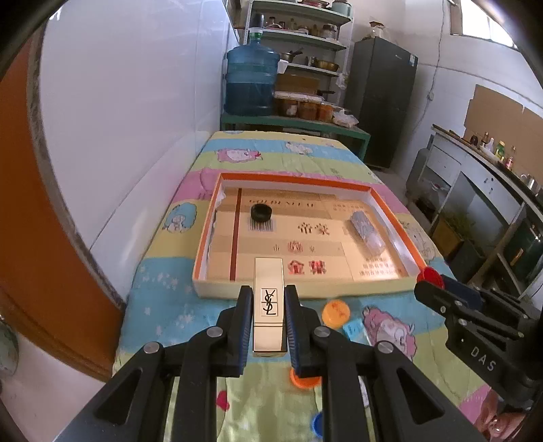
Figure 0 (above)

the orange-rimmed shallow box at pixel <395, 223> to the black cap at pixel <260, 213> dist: 22.5 centimetres
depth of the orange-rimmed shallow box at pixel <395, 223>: 30.4 centimetres
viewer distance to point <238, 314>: 8.5 centimetres
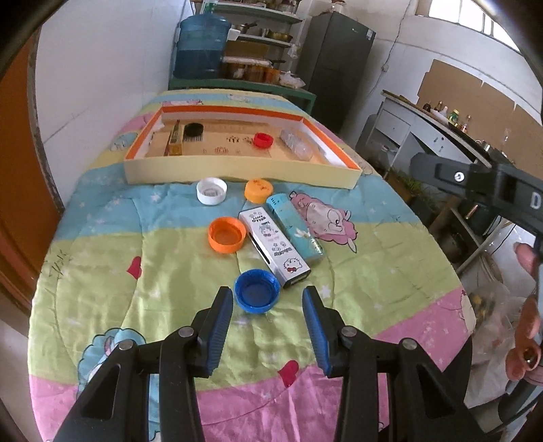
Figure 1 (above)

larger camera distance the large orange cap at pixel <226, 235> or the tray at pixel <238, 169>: The tray
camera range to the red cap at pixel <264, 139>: 30.6 centimetres
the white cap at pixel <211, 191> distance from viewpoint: 20.4 centimetres
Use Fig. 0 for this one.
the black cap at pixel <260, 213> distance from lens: 29.2 centimetres
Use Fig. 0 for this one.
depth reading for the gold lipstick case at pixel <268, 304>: 10.8 centimetres
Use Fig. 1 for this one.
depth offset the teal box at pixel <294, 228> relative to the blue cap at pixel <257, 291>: 4.0 centimetres
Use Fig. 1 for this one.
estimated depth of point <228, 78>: 86.2 centimetres
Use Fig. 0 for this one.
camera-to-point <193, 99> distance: 41.1 centimetres
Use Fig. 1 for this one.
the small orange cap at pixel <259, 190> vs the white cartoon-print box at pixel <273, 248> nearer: The white cartoon-print box
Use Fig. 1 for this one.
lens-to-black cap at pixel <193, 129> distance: 27.1 centimetres
